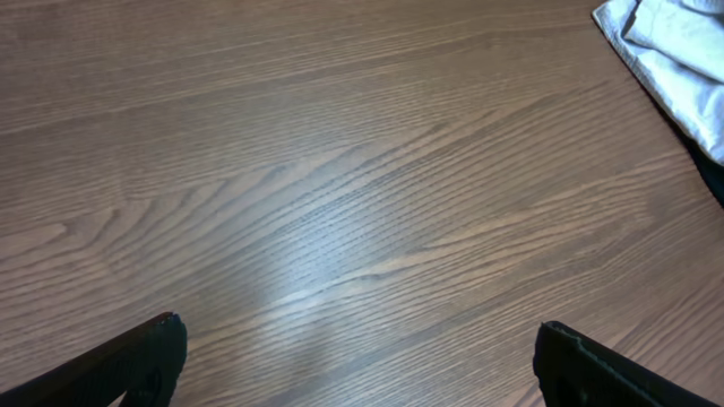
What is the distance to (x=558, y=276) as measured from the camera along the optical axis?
397 millimetres

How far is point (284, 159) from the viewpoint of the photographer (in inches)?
14.03

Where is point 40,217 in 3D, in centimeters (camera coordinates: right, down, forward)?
(-26.2, 1.1, 29.5)

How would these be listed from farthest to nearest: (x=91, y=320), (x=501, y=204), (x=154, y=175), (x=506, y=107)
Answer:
(x=506, y=107)
(x=501, y=204)
(x=154, y=175)
(x=91, y=320)

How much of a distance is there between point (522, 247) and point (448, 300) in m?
0.106

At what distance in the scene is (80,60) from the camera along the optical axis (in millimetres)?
334

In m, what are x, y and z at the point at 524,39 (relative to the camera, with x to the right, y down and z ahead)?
(0.210, -0.216, 0.475)

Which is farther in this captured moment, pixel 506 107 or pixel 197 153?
pixel 506 107

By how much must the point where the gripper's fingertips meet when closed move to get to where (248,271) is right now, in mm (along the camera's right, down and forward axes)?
(-100, 25, 227)

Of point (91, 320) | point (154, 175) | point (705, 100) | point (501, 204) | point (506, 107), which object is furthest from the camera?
point (705, 100)

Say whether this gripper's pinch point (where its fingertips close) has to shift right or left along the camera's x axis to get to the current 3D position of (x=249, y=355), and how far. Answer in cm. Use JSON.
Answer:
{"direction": "left", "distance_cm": 9.4}

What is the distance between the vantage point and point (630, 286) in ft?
1.368

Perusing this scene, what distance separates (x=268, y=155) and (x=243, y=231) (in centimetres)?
7.7

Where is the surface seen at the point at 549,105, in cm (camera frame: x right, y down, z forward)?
(23.2, -12.4, 45.6)

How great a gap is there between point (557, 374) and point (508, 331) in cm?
31.1

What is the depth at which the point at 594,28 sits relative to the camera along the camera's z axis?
514 millimetres

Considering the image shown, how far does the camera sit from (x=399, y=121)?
1.308ft

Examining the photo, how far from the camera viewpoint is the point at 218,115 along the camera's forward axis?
1.154 feet

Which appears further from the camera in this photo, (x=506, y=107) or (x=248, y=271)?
(x=506, y=107)

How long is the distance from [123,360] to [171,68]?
1.158 ft

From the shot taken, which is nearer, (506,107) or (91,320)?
(91,320)

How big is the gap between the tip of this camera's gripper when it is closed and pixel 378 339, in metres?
0.256

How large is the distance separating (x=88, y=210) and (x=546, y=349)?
0.350m

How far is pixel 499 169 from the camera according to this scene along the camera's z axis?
414 mm

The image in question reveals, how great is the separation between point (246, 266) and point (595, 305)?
0.370 metres

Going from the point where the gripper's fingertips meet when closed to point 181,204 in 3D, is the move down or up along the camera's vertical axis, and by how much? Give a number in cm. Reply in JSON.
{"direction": "up", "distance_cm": 3.4}

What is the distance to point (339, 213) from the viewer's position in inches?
14.01
